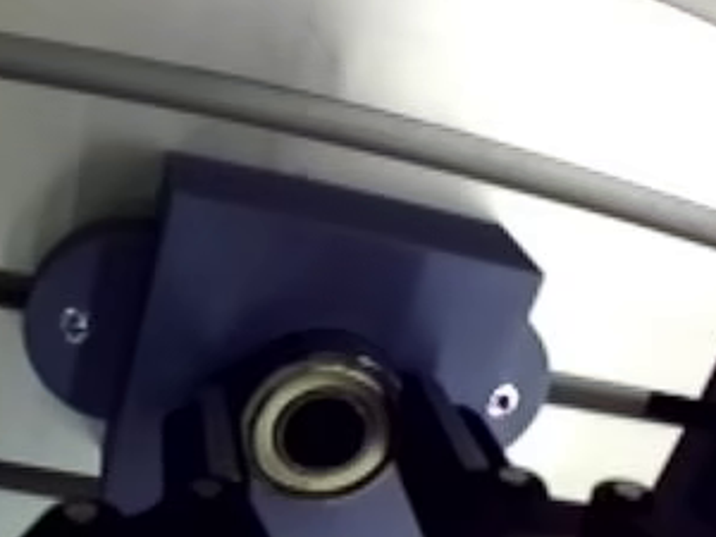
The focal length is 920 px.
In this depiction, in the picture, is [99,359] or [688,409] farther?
[688,409]

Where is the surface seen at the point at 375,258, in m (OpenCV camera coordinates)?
(0.003, -0.002, 0.171)

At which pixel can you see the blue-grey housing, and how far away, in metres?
[347,278], 0.171 metres

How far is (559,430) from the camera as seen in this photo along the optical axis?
0.231 metres

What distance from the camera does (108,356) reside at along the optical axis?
184 mm

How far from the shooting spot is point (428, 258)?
0.173m

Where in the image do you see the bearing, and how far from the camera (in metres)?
(318, 421), 0.176 metres

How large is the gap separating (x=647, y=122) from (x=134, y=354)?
12.2 centimetres

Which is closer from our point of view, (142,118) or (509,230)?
(142,118)

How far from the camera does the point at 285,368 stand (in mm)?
168

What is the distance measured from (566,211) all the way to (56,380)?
11.8cm

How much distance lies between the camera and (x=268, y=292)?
0.169 m

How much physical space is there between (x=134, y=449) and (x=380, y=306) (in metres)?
0.057

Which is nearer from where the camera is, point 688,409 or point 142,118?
point 142,118

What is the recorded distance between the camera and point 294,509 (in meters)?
0.193

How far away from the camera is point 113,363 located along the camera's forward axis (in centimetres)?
18.4

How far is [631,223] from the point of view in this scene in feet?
0.690

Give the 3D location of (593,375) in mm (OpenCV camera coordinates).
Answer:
(60, 26, 225)
